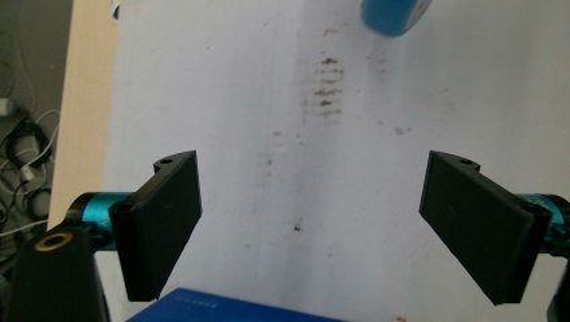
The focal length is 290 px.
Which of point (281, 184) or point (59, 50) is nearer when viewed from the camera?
point (281, 184)

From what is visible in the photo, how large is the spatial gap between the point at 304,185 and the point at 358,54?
15.0cm

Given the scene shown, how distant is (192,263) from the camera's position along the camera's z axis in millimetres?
328

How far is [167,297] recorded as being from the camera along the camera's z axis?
301 millimetres

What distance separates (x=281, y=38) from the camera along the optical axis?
32.2 cm

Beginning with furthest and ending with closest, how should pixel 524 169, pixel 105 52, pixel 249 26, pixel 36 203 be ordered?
pixel 36 203 → pixel 105 52 → pixel 249 26 → pixel 524 169

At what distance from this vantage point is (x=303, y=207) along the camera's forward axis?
30.8 centimetres

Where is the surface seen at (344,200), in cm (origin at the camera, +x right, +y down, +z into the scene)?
(6.1, 4.1, 30.1)

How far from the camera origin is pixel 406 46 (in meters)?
0.298

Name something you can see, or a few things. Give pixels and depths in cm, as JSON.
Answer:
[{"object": "box", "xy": [229, 309], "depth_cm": 29.1}]

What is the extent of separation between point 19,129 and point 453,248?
1.582m

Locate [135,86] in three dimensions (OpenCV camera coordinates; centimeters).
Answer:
(-18.2, -9.1, 35.2)

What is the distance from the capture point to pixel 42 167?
114.0 cm

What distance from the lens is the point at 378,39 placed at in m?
0.303

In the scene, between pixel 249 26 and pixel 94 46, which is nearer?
pixel 249 26

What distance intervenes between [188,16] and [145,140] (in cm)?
15.5

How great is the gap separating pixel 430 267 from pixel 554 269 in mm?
106

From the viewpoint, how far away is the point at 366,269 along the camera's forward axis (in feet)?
0.965
